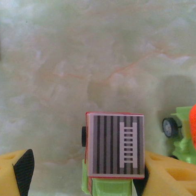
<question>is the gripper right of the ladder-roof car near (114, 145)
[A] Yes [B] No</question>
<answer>[B]</answer>
